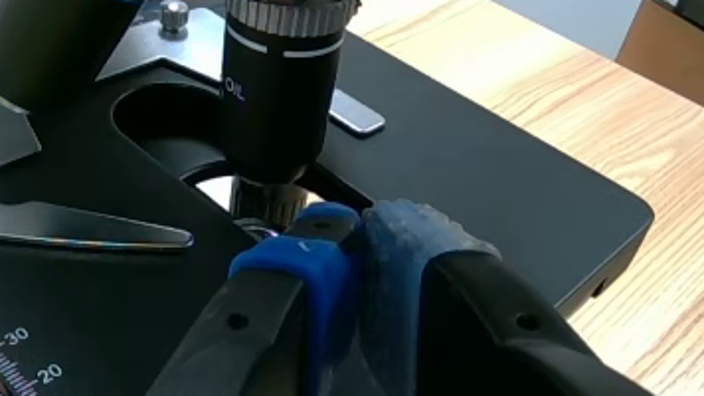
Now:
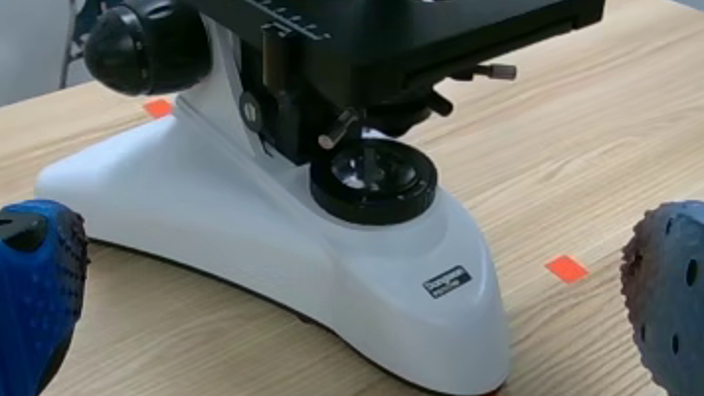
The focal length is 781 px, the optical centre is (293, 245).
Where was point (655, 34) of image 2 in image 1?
[546, 86]
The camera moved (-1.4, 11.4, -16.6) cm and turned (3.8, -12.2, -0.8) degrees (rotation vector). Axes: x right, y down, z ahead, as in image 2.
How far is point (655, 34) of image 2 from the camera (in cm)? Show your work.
In image 1: (546, 86)
Lens distortion: small
With the camera's turn undone = (546, 86) rotated by (-3.8, 12.2, 0.8) degrees = (744, 132)
Disparity in y = 132 - 34 = 98 px
Pixels from centre = 132 - 245 = -113 px
Depth = (focal length * move down - pixels from centre * move ahead) / disparity = (781 * 11.4 - (-113) * (-16.6)) / 98 = (8903.4 - 1875.8) / 98 = 7027.6 / 98 = 71.7 cm
